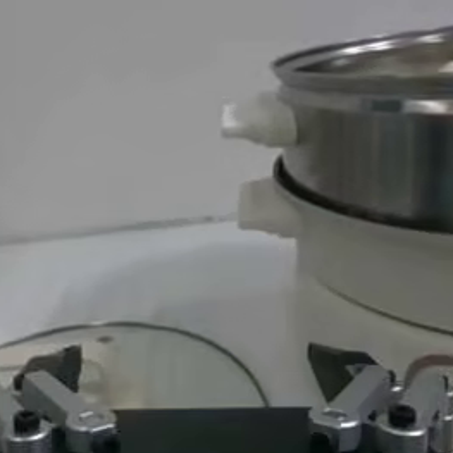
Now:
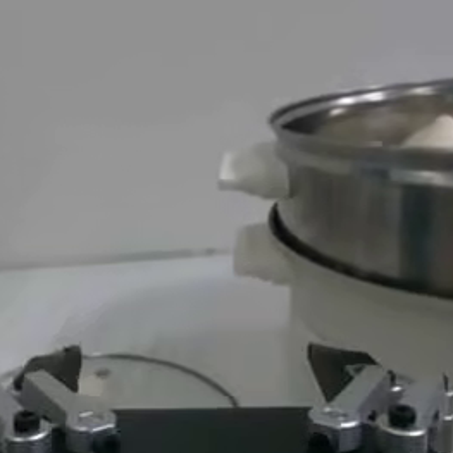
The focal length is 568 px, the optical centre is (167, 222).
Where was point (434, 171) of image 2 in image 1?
[450, 100]
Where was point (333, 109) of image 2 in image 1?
[338, 59]
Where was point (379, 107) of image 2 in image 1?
[386, 56]
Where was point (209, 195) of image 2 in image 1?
[210, 156]
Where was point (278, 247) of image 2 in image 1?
[284, 197]
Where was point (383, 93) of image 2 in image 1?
[389, 42]
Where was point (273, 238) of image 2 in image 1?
[279, 189]
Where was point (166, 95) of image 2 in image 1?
[158, 58]
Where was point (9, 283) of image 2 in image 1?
[3, 257]
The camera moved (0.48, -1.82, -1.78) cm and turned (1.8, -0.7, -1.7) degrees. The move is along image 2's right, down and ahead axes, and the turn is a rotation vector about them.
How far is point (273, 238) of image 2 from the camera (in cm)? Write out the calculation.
Same point in image 1: (279, 189)
Lens distortion: small
With the camera's turn undone = (279, 189) rotated by (-1.8, 0.7, 1.7) degrees = (287, 210)
Parallax in y = 210 - 238 = -28 px
Pixels from centre = 210 - 222 = -12 px
Depth = (focal length * move down - pixels from centre * move ahead) / parallax = (568 * (-1.82) - (-12) * (-1.78)) / (-28) = (-1033.76 - 21.36) / (-28) = -1055.12 / (-28) = 37.7 cm
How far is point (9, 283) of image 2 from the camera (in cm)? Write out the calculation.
Same point in image 1: (3, 257)
Lens distortion: small
With the camera's turn undone = (3, 257) rotated by (-1.8, 0.7, 1.7) degrees = (9, 270)
Parallax in y = 270 - 283 = -13 px
Pixels from centre = 270 - 222 = 48 px
Depth = (focal length * move down - pixels from centre * move ahead) / parallax = (568 * (-1.82) - 48 * (-1.78)) / (-13) = (-1033.76 - (-85.44)) / (-13) = -948.32 / (-13) = 72.9 cm
